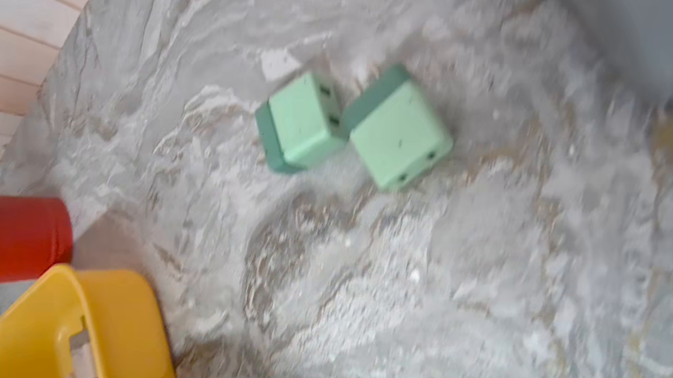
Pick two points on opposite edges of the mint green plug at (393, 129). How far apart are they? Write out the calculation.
True size: about 4.1 cm
Opposite edges: (358, 153), (430, 105)
Size in the image = sqrt((430 - 358)^2 + (153 - 105)^2) = 87 px
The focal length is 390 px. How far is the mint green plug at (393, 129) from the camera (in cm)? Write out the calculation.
Depth = focal length * true size / size in the image = 390 * 4.1 / 87 = 18.4 cm
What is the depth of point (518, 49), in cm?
17.9
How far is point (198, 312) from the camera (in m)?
0.32
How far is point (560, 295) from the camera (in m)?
0.17
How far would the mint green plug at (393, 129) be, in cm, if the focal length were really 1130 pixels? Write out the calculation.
Depth = focal length * true size / size in the image = 1130 * 4.1 / 87 = 53.3 cm
